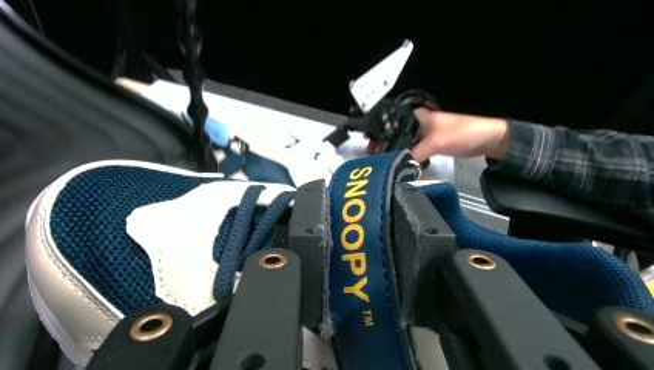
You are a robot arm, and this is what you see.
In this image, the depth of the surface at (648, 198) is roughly 377 mm.
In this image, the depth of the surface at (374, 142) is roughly 464 mm.
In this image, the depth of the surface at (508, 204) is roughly 399 mm.
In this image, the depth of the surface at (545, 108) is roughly 1300 mm.
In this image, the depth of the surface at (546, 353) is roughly 49 mm.
